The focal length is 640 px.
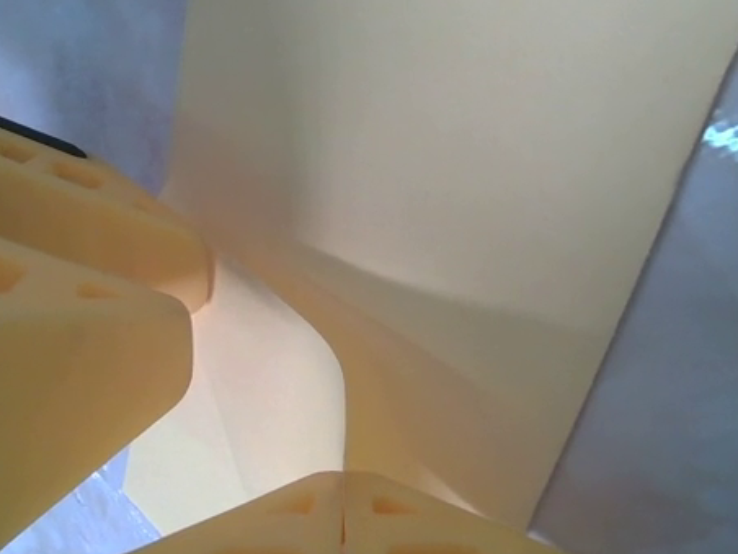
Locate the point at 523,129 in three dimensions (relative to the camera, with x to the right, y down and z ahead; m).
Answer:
(0.021, -0.020, 0.087)

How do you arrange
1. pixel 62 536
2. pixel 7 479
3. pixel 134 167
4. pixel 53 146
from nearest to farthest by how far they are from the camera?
pixel 7 479 → pixel 53 146 → pixel 134 167 → pixel 62 536

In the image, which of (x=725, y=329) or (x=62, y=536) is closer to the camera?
(x=725, y=329)

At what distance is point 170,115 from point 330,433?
0.072 meters

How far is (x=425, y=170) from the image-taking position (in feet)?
0.317

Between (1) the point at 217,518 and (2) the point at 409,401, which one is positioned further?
(2) the point at 409,401

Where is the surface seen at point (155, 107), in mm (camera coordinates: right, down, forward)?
(-45, -36, 133)

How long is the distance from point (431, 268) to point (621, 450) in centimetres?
3.6

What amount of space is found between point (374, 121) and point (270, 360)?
0.051 meters

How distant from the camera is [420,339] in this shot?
102mm

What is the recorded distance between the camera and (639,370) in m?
0.083

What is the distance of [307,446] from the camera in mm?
122

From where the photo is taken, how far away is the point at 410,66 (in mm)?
95

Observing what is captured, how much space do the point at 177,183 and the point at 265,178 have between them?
0.027 meters

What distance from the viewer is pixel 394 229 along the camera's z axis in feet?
0.335

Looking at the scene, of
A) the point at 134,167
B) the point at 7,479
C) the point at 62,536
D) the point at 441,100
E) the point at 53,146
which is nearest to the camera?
the point at 7,479

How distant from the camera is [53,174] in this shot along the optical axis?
11.1cm

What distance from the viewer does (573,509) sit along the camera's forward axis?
0.091m

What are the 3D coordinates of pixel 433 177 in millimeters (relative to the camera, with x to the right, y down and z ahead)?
(10, -15, 96)

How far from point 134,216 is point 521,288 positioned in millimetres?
64

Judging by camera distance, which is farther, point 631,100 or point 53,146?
point 53,146

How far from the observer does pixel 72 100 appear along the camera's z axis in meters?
0.153
